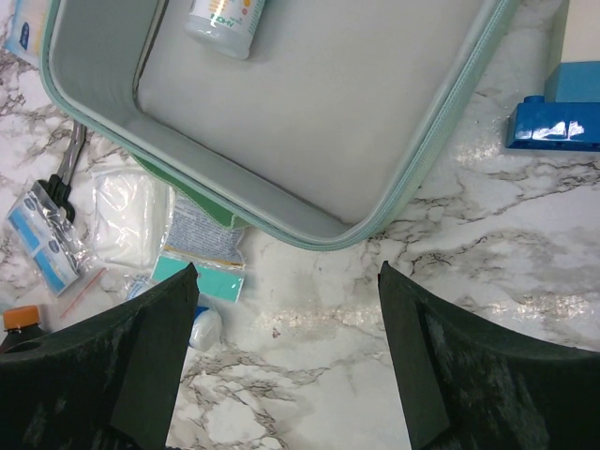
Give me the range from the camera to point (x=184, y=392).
About 32.6cm.
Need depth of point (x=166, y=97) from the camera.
About 30.4cm.
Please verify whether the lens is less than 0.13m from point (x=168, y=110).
No.
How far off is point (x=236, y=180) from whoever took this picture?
About 22.9cm.
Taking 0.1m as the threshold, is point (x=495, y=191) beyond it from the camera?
Yes.
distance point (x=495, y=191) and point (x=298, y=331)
About 16.6cm.
